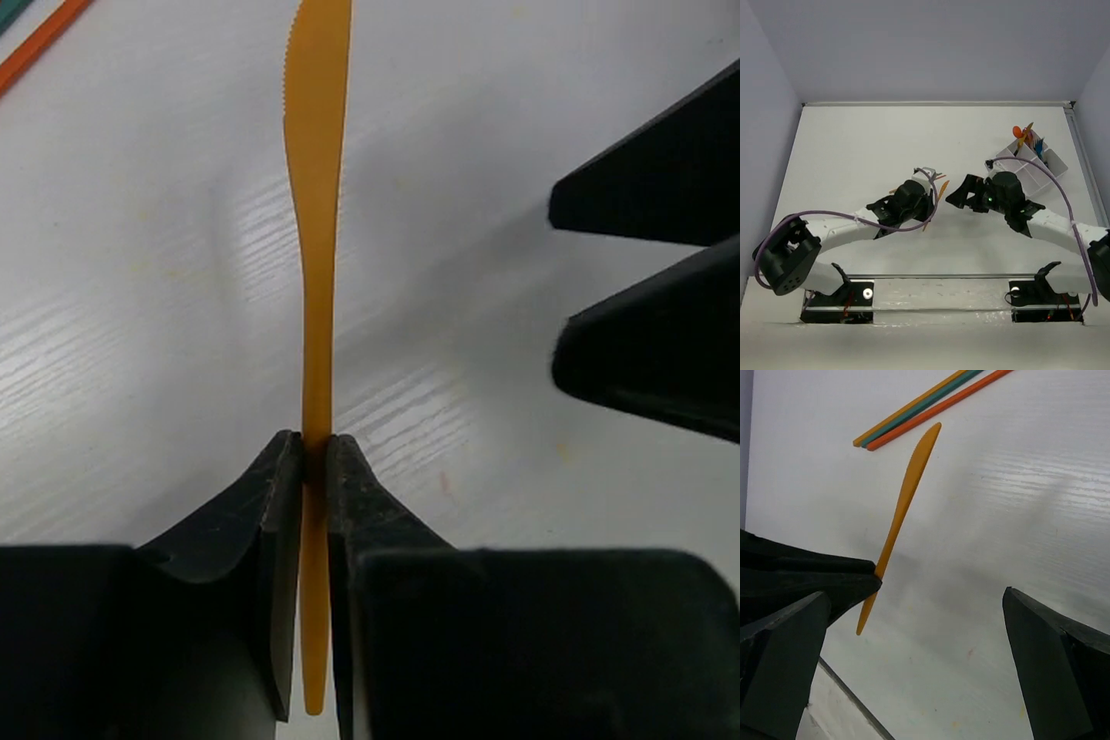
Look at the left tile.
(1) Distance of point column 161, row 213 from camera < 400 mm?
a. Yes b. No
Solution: a
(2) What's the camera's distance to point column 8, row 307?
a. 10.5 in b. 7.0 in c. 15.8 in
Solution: b
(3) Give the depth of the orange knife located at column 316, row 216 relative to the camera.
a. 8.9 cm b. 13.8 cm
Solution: b
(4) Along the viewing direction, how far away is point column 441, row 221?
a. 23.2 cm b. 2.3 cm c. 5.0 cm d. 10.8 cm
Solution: a
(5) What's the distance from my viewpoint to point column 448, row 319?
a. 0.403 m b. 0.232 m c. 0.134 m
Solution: b
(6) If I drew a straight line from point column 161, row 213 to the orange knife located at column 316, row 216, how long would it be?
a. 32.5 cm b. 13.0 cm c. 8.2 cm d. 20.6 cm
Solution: c
